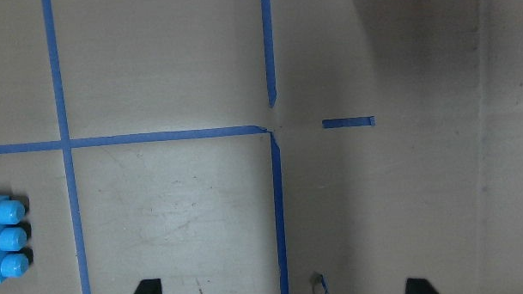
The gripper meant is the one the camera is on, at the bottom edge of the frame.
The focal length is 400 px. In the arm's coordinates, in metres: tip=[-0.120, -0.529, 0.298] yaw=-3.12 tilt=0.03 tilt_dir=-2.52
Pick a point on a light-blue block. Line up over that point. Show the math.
Light-blue block: pixel (0, 241)
Going straight down, the gripper lands at: (262, 165)
Offset right in the image ≈ -0.297 m
Offset up in the image ≈ -0.075 m
Image right, in the arm's axes = (cos(yaw), sin(yaw)) = (cos(-3.12), sin(-3.12)) = (-1.000, -0.022)
Image up, in the arm's axes = (-sin(yaw), cos(yaw)) = (0.022, -1.000)
Move = offset right · image right + offset up · image up = -0.297 · (-1.000, -0.022) + (-0.075) · (0.022, -1.000) = (0.295, 0.082) m
Goal = tip + move = (-0.120, -0.529) + (0.295, 0.082) = (0.175, -0.447) m
Length of the move = √(0.295² + 0.082²) = 0.306 m
Lined up to begin with (within 0.02 m)? 0.306 ≥ 0.02, so no
